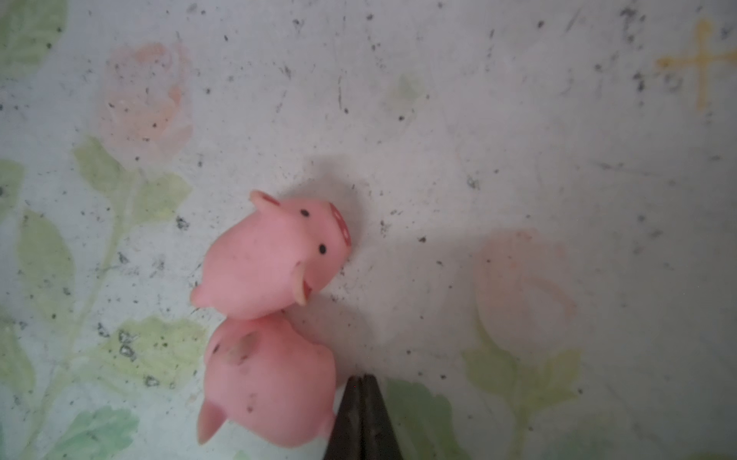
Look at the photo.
* **camera depth of the spot at pixel x=378, y=18 (centimeters):** 9
* **distance camera to the spot at pixel x=83, y=207 (centimeters):** 11
* **depth at the spot at pixel x=367, y=349 (centimeters):** 10
* **the spot at pixel x=496, y=410 depth from viewpoint (centimeters):** 9
* **camera range to the spot at pixel x=90, y=325 (centimeters):** 11
